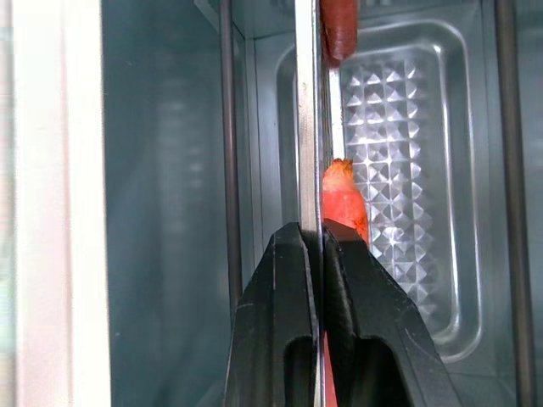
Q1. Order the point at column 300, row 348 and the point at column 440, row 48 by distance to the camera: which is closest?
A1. the point at column 300, row 348

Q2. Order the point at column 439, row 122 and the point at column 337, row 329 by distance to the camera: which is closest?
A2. the point at column 337, row 329

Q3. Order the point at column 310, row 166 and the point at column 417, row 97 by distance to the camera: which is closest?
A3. the point at column 310, row 166

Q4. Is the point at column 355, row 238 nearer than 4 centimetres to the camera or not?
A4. no

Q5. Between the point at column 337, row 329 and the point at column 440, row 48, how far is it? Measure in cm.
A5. 26.0 centimetres

